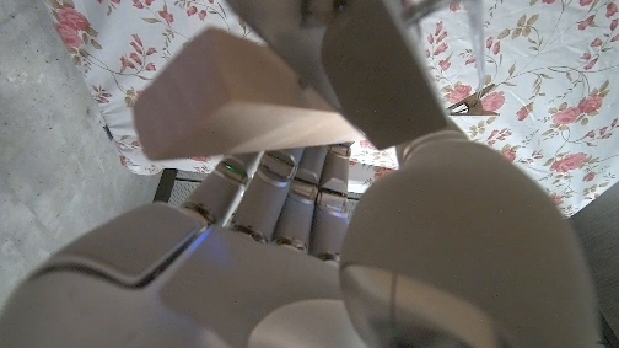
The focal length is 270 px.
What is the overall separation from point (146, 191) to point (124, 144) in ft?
2.352

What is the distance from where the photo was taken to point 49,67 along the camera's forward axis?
69.2 centimetres

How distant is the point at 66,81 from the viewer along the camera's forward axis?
0.756 metres

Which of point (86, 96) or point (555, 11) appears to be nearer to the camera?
point (555, 11)

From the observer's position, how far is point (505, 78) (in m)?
0.642

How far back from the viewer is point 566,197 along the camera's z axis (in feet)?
3.144

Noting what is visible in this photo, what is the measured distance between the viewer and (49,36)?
685mm

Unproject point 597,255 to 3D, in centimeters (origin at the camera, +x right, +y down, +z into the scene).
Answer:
(177.5, 46.6, 173.1)

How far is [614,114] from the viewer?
2.367 feet

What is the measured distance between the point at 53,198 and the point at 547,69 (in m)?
1.279

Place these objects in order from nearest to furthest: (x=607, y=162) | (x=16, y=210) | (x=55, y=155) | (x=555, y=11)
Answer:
1. (x=555, y=11)
2. (x=16, y=210)
3. (x=55, y=155)
4. (x=607, y=162)

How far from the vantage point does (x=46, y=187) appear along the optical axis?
70.8cm

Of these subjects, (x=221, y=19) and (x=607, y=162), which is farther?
(x=607, y=162)

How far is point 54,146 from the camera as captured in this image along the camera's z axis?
73.0 cm

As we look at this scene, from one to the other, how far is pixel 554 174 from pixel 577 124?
18.5 cm

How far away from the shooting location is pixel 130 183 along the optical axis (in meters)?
1.213

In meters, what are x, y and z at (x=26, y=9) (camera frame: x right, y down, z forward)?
(-0.643, -0.344, 0.612)

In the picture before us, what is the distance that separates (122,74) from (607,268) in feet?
8.370

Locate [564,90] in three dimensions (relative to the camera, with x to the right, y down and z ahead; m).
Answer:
(0.596, -0.180, 0.668)

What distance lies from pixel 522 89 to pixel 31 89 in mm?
1165

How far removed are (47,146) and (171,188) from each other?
2.967ft

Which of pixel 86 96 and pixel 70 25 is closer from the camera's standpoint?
pixel 70 25

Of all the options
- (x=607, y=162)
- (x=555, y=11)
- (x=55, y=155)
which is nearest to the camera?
(x=555, y=11)
